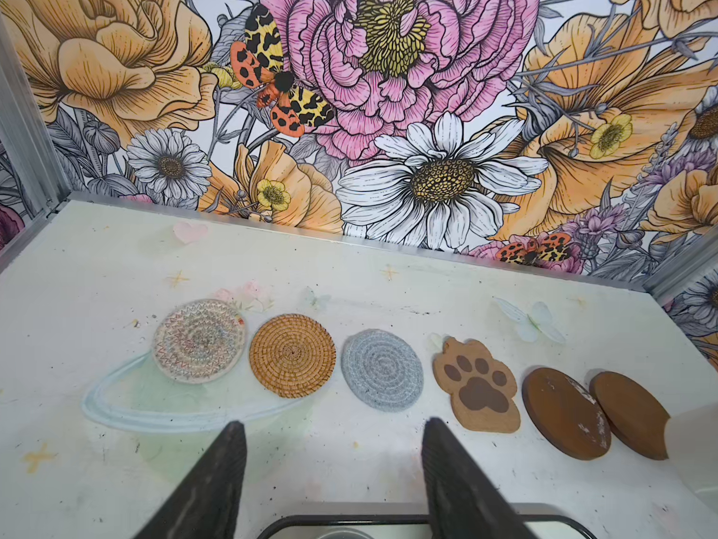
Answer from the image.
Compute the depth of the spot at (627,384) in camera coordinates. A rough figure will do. About 51 centimetres
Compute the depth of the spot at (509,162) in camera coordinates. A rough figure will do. About 53 centimetres
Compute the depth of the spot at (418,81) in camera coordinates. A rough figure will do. About 44 centimetres
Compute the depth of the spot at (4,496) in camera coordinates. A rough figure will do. About 25 centimetres
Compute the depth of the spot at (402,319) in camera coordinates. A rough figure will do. About 49 centimetres
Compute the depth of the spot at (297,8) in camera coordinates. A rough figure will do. About 37 centimetres
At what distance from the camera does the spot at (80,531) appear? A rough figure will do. About 25 centimetres
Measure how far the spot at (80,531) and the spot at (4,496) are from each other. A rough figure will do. About 7 centimetres
